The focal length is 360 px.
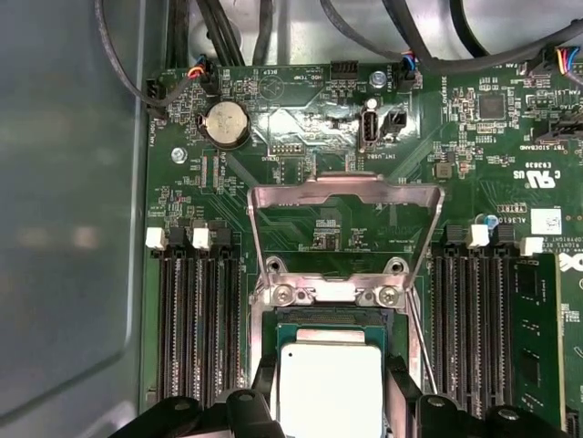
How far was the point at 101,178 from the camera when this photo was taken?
14.2 centimetres

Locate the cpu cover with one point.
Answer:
[346,190]

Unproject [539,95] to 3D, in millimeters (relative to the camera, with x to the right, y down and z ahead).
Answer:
(115, -60, 164)

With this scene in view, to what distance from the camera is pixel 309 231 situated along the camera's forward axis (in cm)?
16.7

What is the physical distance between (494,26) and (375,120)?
0.290 feet

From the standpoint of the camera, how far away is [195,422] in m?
0.100

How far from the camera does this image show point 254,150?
0.561ft

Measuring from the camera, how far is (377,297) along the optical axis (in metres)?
0.157

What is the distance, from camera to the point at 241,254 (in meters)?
0.168

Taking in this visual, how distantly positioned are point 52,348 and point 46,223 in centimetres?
4.0

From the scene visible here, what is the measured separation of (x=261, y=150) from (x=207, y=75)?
4.1cm

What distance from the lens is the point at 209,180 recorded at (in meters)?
0.172

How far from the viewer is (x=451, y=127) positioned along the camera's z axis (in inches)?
6.51

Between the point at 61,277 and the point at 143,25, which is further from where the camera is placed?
the point at 143,25

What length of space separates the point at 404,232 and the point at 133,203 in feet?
0.411

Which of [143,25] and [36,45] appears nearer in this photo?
[36,45]

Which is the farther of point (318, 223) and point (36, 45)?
point (318, 223)

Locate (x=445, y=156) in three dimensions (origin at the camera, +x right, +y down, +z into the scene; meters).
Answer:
(0.071, -0.032, 0.165)
